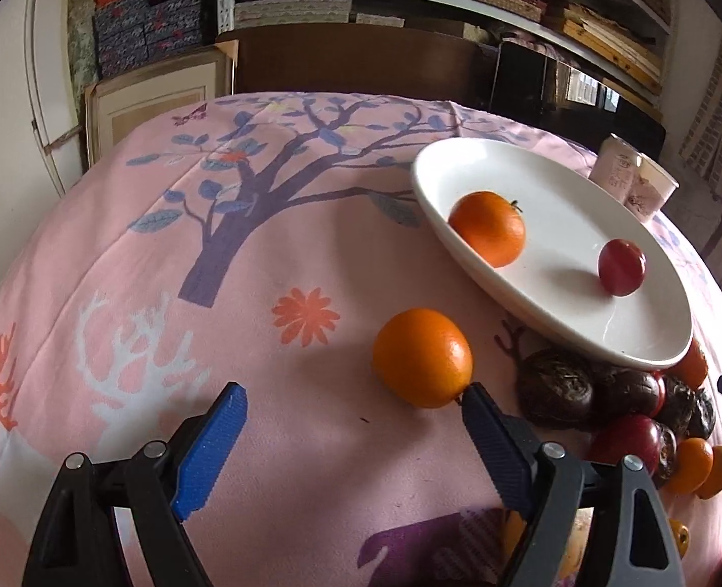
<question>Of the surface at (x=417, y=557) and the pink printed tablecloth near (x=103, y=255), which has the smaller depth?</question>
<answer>surface at (x=417, y=557)</answer>
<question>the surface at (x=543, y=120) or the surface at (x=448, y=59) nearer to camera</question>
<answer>surface at (x=448, y=59)</answer>
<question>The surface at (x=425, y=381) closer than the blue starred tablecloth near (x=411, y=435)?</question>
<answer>Not in view.</answer>
